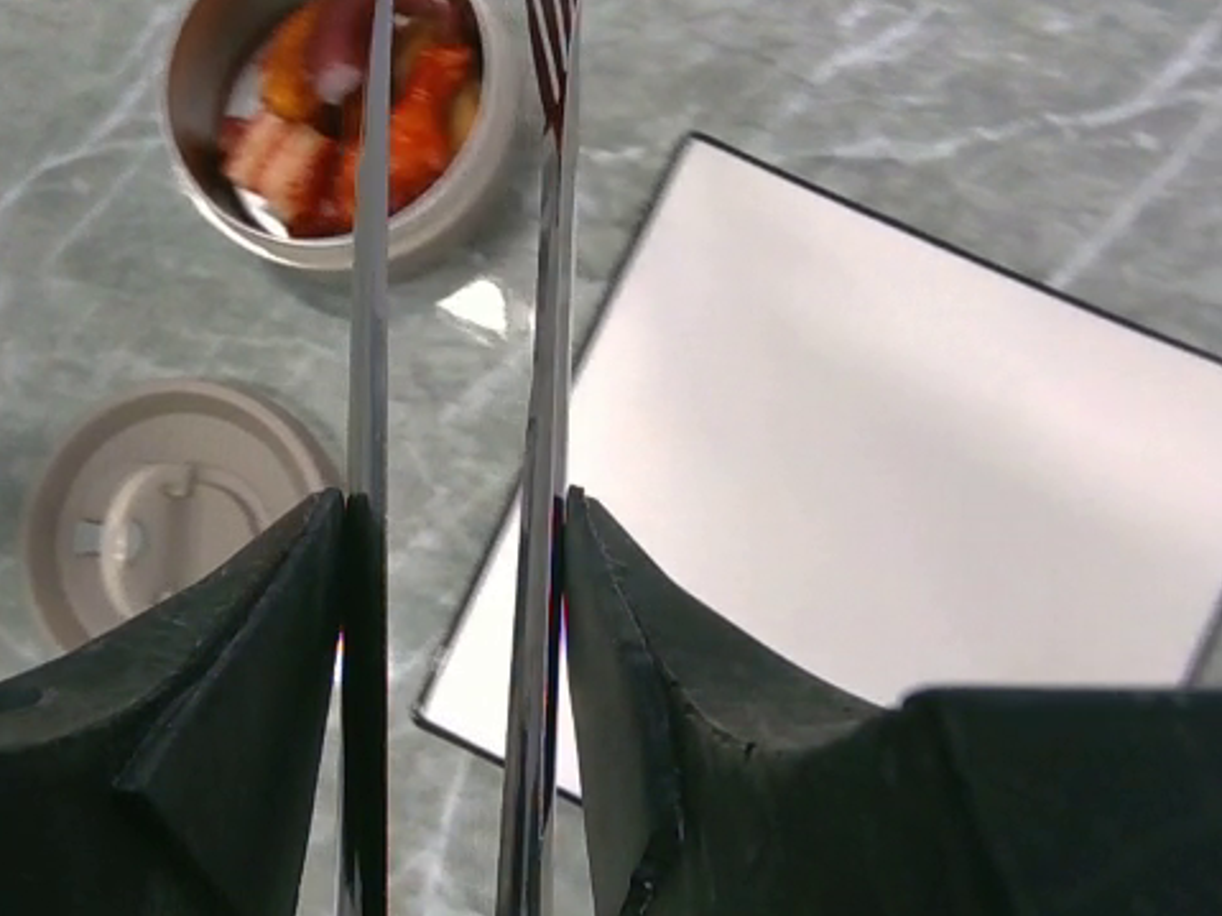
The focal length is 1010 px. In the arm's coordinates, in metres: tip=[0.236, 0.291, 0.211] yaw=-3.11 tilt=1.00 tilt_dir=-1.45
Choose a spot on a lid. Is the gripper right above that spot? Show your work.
Lid: pixel (179, 470)
Going straight down, the gripper lands at: (554, 517)
Error right in the image ≈ -0.128 m
Error up in the image ≈ 0.015 m
Image right, in the arm's axes = (cos(yaw), sin(yaw)) = (cos(-3.11), sin(-3.11)) = (-1.000, -0.032)
Image up, in the arm's axes = (-sin(yaw), cos(yaw)) = (0.032, -1.000)
Move = error right × image right + error up × image up = -0.128 × (-1.000, -0.032) + 0.015 × (0.032, -1.000) = (0.128, -0.011) m
Target = tip + move = (0.236, 0.291) + (0.128, -0.011) = (0.364, 0.280) m
Distance to move = √(0.128² + (-0.011)²) = 0.128 m
Lined up (within 0.02 m)? 0.128 ≥ 0.02, so no
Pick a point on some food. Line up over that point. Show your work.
Food: pixel (294, 151)
Going straight down, the gripper lands at: (554, 517)
Error right in the image ≈ -0.081 m
Error up in the image ≈ 0.119 m
Image right, in the arm's axes = (cos(yaw), sin(yaw)) = (cos(-3.11), sin(-3.11)) = (-1.000, -0.032)
Image up, in the arm's axes = (-sin(yaw), cos(yaw)) = (0.032, -1.000)
Move = error right × image right + error up × image up = -0.081 × (-1.000, -0.032) + 0.119 × (0.032, -1.000) = (0.085, -0.116) m
Target = tip + move = (0.236, 0.291) + (0.085, -0.116) = (0.321, 0.175) m
Distance to move = √(0.085² + (-0.116)²) = 0.144 m
Lined up before moving (within 0.02 m)? 0.144 ≥ 0.02, so no
